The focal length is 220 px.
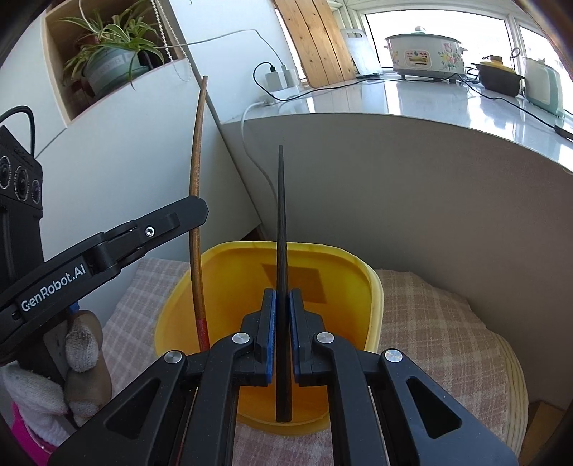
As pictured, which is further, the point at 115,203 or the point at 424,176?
the point at 115,203

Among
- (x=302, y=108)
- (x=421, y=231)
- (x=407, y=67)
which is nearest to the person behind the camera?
(x=421, y=231)

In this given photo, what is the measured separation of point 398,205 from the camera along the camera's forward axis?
0.805 feet

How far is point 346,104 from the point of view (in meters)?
0.27

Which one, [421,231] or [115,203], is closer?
[421,231]

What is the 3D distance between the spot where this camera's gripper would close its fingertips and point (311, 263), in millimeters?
40

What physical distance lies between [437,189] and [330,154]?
15.1 cm

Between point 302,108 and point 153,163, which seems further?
point 153,163

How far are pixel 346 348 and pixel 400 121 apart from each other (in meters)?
0.22

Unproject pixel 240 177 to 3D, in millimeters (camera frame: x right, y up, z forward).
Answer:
(-111, 161, 563)

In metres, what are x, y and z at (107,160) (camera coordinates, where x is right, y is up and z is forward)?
(-0.361, 0.160, 0.326)

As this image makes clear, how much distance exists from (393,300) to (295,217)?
27.9cm

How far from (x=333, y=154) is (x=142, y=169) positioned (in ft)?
1.28

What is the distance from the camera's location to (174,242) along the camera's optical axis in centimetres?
50.1

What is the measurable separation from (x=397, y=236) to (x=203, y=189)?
1.437 ft

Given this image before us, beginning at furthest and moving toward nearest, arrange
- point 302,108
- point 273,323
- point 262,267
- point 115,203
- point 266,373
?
point 115,203 > point 302,108 > point 262,267 > point 273,323 > point 266,373

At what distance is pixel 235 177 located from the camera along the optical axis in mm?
555

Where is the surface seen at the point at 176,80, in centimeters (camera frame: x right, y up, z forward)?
(-23.3, 34.6, 35.2)

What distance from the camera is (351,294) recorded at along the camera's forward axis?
0.494 ft

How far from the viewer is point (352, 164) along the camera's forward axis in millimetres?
265

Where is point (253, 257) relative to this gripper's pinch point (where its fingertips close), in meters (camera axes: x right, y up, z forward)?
(-0.025, 0.020, 0.049)

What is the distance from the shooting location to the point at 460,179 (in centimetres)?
16.0

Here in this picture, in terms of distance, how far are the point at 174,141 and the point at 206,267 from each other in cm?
38.2

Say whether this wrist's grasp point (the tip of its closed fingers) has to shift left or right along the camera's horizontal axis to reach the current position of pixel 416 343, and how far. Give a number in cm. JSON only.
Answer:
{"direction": "right", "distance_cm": 14.1}

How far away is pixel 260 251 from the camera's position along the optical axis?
0.17m

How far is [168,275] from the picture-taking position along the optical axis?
391 millimetres

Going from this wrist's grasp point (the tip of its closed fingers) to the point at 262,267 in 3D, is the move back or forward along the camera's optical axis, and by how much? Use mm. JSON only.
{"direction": "forward", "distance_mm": 54}
